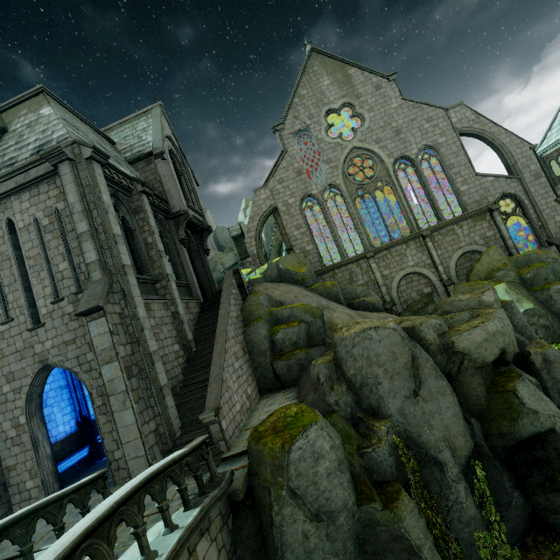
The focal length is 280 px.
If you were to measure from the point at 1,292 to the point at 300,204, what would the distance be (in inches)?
819

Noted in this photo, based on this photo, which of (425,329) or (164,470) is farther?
(425,329)

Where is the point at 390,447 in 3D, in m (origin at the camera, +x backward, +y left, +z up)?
(-8.27, -3.27, -4.95)

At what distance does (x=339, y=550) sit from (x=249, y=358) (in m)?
8.95

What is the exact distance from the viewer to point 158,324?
12.1m

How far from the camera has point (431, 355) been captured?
32.6 feet

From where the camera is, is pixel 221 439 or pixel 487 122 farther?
pixel 487 122

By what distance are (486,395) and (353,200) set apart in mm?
19040

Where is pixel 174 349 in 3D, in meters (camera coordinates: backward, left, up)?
(-12.57, 4.73, -3.12)

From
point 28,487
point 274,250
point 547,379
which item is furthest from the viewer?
point 274,250

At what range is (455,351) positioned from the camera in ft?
31.9

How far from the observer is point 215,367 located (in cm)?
1081

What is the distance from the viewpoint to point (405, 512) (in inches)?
275

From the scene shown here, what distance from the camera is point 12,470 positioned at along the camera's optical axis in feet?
34.8

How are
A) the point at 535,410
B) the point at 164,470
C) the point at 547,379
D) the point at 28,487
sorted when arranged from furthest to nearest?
the point at 547,379 → the point at 28,487 → the point at 535,410 → the point at 164,470

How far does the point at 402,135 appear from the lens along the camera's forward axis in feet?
81.7

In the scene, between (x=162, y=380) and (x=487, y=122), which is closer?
(x=162, y=380)

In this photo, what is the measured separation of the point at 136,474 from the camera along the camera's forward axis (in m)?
8.90

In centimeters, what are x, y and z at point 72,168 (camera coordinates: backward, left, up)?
(-1066, 791, 425)

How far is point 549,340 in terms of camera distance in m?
17.2

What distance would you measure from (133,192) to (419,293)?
22.2 m

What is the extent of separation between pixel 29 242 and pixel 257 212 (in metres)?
17.5

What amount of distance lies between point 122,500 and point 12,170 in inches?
521
